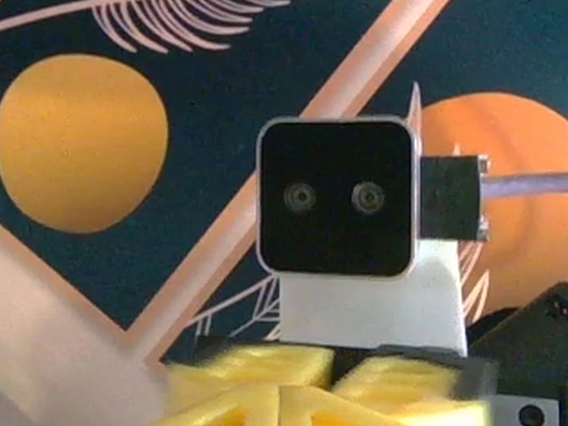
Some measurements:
**From where this photo was taken, how far away is the spot at (78, 8)? Reply in plain English.**
The depth of the spot at (78, 8) is 68.8 centimeters.

**How far is the spot at (540, 26) to the spot at (365, 150)? Reply in plain English.**
The direct distance between the spot at (540, 26) and the spot at (365, 150) works out to 54.1 centimeters.

**As seen in the photo, which lies farther from the camera: the spot at (365, 150) or the spot at (408, 87)? Reply in plain English.**
Looking at the spot at (365, 150) and the spot at (408, 87), the one further back is the spot at (408, 87).

**From where this photo was taken, how far away is the spot at (540, 26)? Reply in plain English.**
The scene depth at the spot at (540, 26) is 66.0 centimeters.

**Depth to the spot at (390, 379), please. Reply in plain English.**
The estimated depth of the spot at (390, 379) from the camera is 13.7 centimeters.

**Along the viewing direction, how far away is the spot at (249, 296)? Reply in plain English.**
Relative to the camera, the spot at (249, 296) sits at a depth of 69.5 centimeters.

**What's the distance to the spot at (103, 134) from the camera position? Reply in plain English.**
The estimated depth of the spot at (103, 134) from the camera is 69.5 centimeters.

